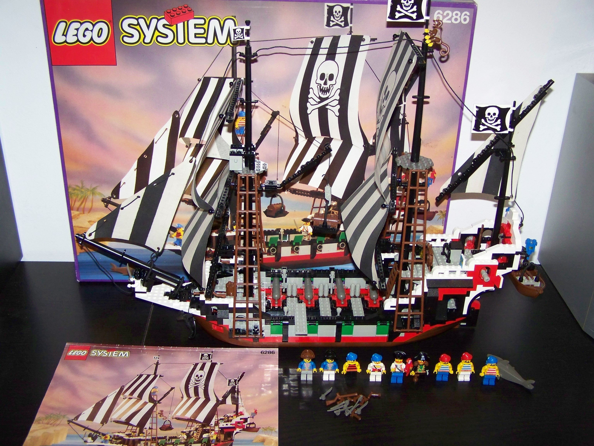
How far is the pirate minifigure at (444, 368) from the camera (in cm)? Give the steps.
Edges: (443, 353), (443, 381)
Actual span ≈ 3.7 cm
Span in pixels = 381 − 353 = 28 px
Focal length ≈ 650 px
Distance from the camera = focal length × actual span ÷ span in pixels = 650 × 3.7 ÷ 28 = 85.9 cm
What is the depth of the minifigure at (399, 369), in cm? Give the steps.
Edges: (398, 350), (397, 383)
Actual span ≈ 4.2 cm
Span in pixels = √((398 − 397)² + (383 − 350)²) = 33 px
Distance from the camera = focal length × actual span ÷ span in pixels = 650 × 4.2 ÷ 33 = 82.7 cm
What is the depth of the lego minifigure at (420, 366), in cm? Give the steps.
Edges: (423, 352), (414, 382)
Actual span ≈ 4.1 cm
Span in pixels = √((423 − 414)² + (382 − 352)²) = 31 px
Distance from the camera = focal length × actual span ÷ span in pixels = 650 × 4.1 ÷ 31 = 86.0 cm
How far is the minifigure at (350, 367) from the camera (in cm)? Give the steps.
Edges: (351, 352), (351, 379)
Actual span ≈ 3.7 cm
Span in pixels = 379 − 352 = 27 px
Distance from the camera = focal length × actual span ÷ span in pixels = 650 × 3.7 ÷ 27 = 89.1 cm
